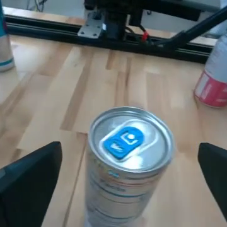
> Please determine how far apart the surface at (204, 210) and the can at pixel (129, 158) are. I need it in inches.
7.0 inches
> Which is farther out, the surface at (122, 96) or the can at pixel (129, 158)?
the surface at (122, 96)
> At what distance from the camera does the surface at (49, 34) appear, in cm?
49.2 centimeters
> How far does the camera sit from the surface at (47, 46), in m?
0.471 meters
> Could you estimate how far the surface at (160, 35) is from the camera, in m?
0.580 meters
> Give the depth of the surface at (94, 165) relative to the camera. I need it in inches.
4.5 inches
